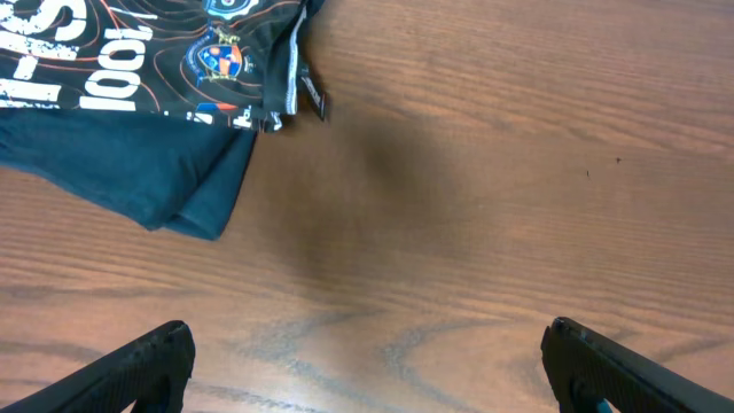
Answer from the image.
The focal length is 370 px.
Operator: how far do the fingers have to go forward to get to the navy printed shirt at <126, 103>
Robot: ~17.7 centimetres.
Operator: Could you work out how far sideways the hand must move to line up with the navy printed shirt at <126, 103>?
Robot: Left by 16.0 centimetres.
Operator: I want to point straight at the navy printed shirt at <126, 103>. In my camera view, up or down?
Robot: Up.
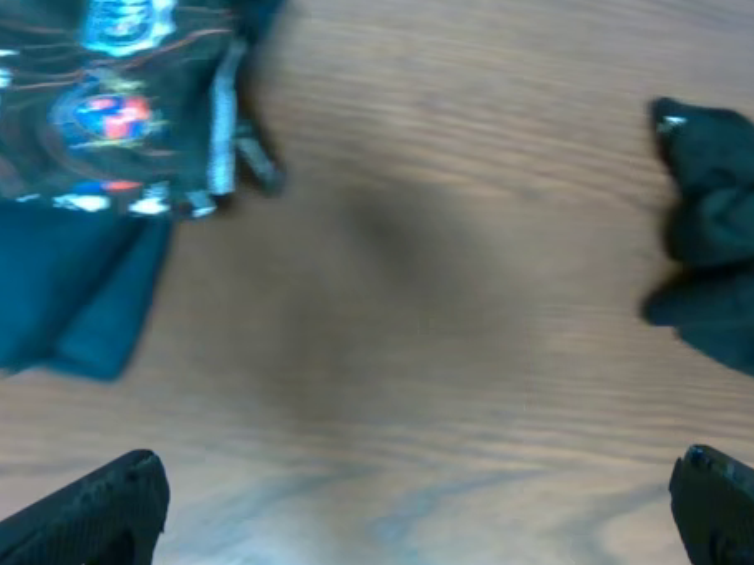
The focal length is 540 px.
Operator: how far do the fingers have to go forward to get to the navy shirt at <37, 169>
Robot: ~16.6 centimetres.
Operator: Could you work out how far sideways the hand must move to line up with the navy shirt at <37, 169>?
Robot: Left by 17.2 centimetres.
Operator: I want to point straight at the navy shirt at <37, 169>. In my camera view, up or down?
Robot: Up.
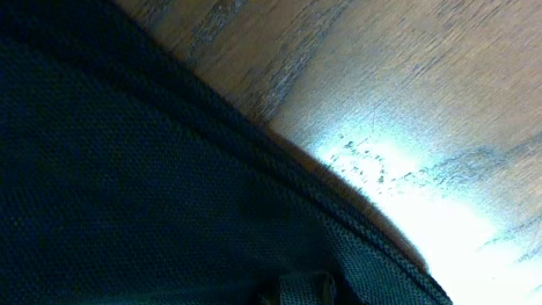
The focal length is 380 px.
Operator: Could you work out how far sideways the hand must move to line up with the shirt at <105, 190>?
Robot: Left by 3.9 centimetres.
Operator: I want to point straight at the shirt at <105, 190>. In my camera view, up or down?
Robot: Up.
